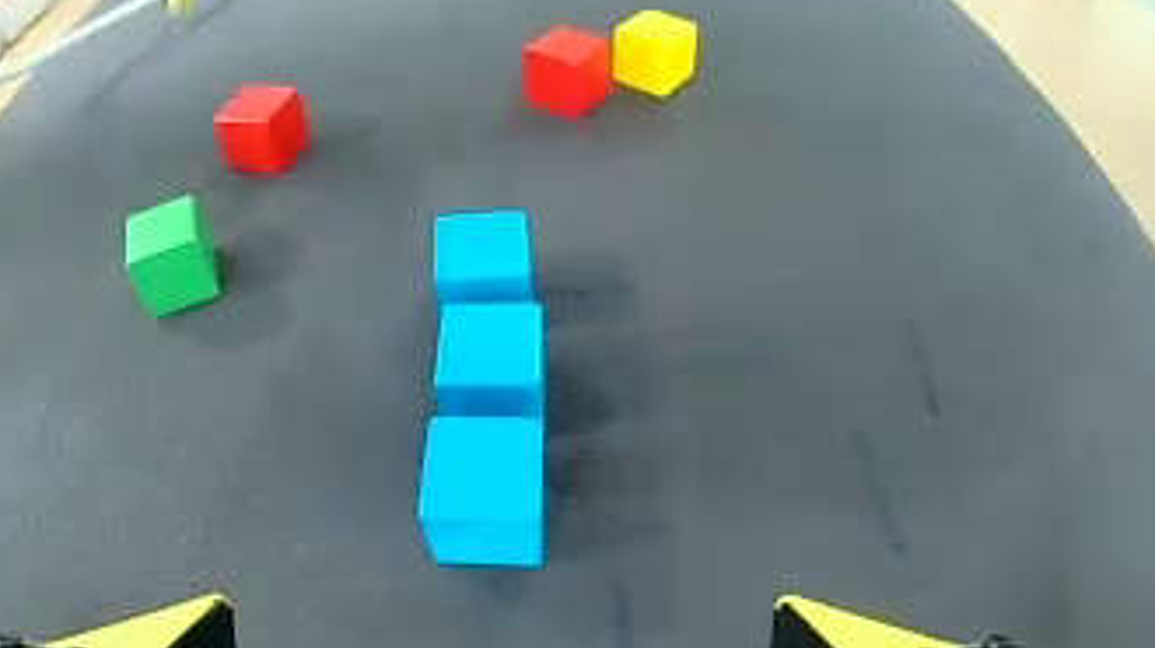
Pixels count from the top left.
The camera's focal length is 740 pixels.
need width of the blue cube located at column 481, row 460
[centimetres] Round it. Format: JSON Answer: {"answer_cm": 3}
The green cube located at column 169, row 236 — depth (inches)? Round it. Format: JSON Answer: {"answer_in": 10}
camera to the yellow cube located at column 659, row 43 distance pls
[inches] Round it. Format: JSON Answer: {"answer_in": 13}
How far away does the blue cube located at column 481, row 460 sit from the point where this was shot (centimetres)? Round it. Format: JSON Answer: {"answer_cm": 18}
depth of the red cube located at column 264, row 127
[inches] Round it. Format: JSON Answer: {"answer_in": 12}
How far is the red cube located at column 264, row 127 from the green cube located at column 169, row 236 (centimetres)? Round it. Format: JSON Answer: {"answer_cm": 7}
